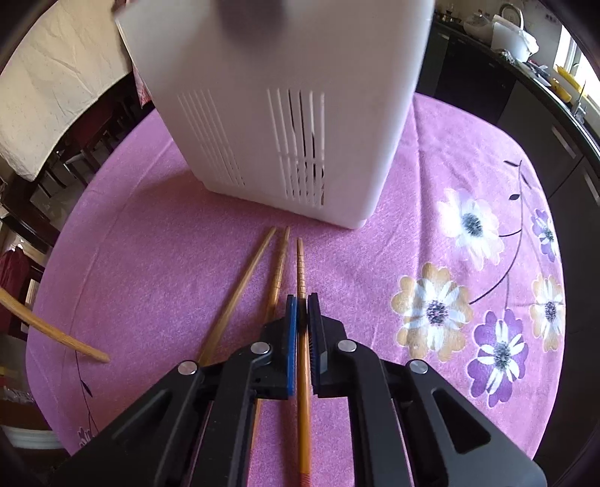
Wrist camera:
The 3D distance between the spot at (248, 159) and the spot at (323, 352) comes to 0.104 m.
Of the spot at (389, 246) and the spot at (116, 215), the one nearer the lens is the spot at (389, 246).
Measured from the camera, the spot at (248, 159) sits behind the spot at (255, 97) by 0.041 m.
